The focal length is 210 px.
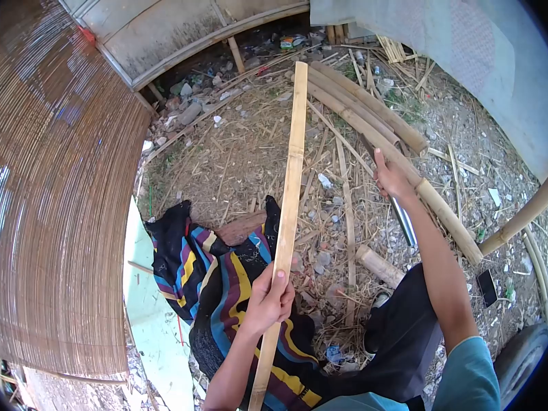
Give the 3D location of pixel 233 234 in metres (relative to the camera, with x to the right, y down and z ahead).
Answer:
(-0.185, 0.134, 0.948)

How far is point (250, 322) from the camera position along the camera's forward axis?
0.285 m

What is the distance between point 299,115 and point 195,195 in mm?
967

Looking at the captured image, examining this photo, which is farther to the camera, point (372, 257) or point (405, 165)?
point (405, 165)

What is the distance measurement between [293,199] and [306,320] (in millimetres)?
599

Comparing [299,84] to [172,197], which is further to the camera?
[172,197]

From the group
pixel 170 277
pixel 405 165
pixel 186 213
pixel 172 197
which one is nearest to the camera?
pixel 405 165

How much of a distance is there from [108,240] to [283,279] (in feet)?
3.961

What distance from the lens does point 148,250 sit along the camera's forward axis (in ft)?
3.671

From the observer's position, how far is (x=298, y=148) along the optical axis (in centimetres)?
35.1

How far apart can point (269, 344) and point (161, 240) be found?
0.941 m

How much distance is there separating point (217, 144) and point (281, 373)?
1285 millimetres

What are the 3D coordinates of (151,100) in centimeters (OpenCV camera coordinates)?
(-131.7, -114.5, 179.4)

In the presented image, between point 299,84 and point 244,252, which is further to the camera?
point 244,252

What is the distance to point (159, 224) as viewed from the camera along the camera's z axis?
3.413 ft

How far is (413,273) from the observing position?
1.087 ft

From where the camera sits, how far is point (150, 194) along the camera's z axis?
4.266 ft

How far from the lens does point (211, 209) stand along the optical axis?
1.120 m

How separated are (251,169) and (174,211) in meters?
0.513

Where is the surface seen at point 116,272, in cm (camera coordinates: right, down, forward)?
(-97.0, 43.6, 98.6)

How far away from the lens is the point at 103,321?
0.785 meters

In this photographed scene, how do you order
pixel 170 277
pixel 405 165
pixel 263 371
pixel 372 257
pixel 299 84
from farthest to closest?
pixel 170 277 → pixel 405 165 → pixel 372 257 → pixel 299 84 → pixel 263 371

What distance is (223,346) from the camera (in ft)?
1.086
